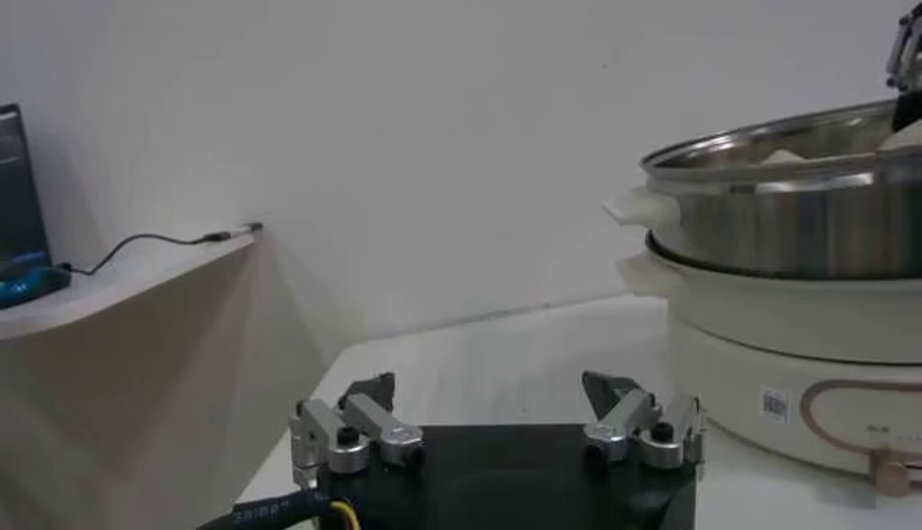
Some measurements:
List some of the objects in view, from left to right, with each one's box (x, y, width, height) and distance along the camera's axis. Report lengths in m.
1. white shelf: [0, 235, 255, 105], 0.578 m
2. black laptop: [0, 105, 52, 174], 0.702 m
3. white electric cooker: [605, 4, 317, 491], 0.291 m
4. stainless steel steamer pot: [607, 101, 315, 178], 0.272 m

